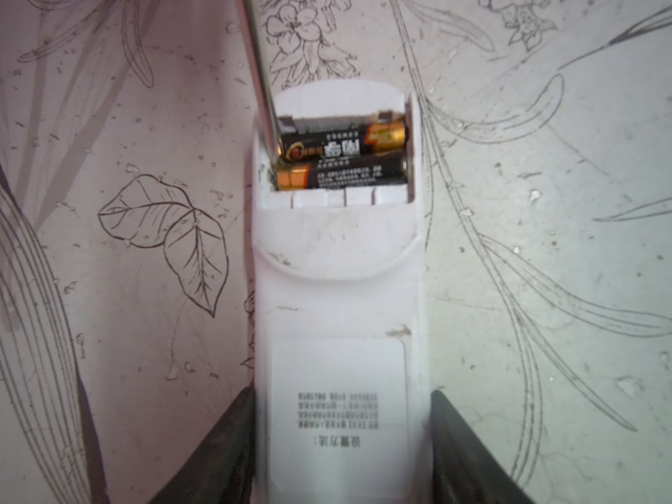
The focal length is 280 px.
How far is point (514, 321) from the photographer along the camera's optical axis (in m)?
0.096

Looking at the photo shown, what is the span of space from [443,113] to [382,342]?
82mm

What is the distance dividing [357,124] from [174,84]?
8.5 cm

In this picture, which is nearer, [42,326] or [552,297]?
[552,297]

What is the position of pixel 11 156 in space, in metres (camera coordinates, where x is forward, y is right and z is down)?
(0.131, -0.148, -0.041)

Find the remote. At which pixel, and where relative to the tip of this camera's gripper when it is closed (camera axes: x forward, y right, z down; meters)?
[338, 284], offset (-0.007, 0.000, -0.040)

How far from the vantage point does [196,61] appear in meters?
0.122

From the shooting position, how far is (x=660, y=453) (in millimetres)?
87

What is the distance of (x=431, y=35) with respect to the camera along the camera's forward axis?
0.109m

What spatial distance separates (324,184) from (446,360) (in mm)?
71

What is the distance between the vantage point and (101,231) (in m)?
0.121

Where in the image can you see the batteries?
(338, 150)

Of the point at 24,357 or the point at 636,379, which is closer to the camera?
the point at 636,379

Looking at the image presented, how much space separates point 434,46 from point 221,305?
12.5 centimetres

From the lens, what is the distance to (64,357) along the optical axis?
0.118m

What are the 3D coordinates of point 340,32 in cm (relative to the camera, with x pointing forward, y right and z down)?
(11.4, 0.2, -8.4)

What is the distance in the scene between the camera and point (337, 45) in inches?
4.47

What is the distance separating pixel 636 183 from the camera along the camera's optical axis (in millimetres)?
94
